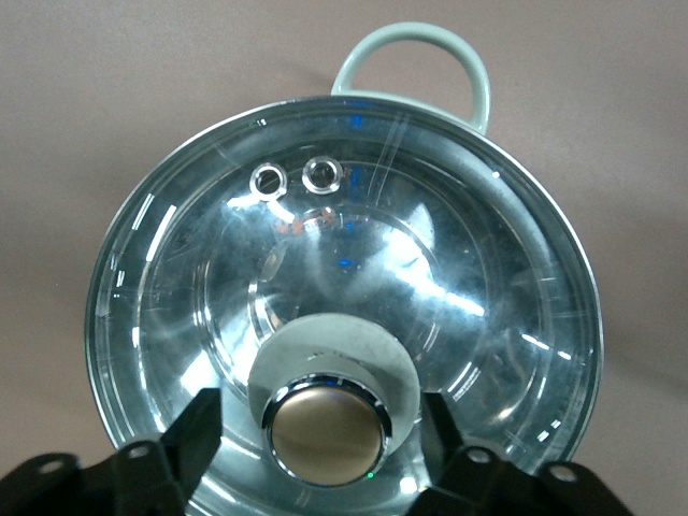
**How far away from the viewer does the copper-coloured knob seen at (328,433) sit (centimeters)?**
13.7 centimeters

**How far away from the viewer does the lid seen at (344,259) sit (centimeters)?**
20.0 centimeters

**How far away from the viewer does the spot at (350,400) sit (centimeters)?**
13.5 centimeters

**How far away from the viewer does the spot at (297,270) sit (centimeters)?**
20.1 centimeters

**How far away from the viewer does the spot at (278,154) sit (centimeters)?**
18.0 centimeters

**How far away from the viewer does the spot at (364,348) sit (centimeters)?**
15.3 centimeters

